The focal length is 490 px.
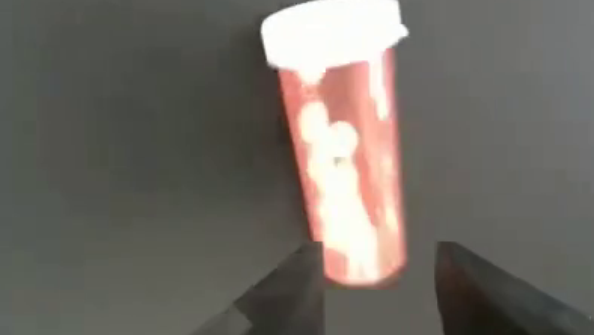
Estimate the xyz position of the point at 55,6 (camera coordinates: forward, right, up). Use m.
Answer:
(0.098, -0.047, 0.031)

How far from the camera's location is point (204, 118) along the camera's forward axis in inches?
4.53

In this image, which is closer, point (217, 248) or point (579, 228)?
point (217, 248)

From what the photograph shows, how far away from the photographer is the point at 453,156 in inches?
5.57

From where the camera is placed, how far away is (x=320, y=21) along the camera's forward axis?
108 millimetres

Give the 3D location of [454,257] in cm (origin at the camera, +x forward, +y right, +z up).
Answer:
(9.0, 3.0, -1.7)

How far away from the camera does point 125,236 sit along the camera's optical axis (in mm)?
121

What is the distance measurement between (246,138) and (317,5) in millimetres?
35

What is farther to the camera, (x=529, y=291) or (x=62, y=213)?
(x=62, y=213)

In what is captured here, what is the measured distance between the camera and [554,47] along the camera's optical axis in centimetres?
13.7

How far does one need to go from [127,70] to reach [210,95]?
0.060ft

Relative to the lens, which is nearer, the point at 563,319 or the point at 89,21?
the point at 563,319

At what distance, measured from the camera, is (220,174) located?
0.122 metres

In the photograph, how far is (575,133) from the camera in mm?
153

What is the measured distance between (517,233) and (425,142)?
0.056 metres

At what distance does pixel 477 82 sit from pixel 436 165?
1.02 inches

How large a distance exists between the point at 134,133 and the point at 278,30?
0.129 ft

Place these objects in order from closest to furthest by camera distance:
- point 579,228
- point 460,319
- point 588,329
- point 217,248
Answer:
point 588,329 → point 460,319 → point 217,248 → point 579,228

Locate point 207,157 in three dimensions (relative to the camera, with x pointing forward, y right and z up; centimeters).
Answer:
(11.9, -2.1, 0.2)

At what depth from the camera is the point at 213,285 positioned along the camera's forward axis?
13.4cm

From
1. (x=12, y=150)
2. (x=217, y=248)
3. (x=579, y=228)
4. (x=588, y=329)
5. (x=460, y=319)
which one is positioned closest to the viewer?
(x=588, y=329)

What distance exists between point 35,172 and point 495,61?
0.388 feet

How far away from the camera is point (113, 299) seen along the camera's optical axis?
0.418 feet
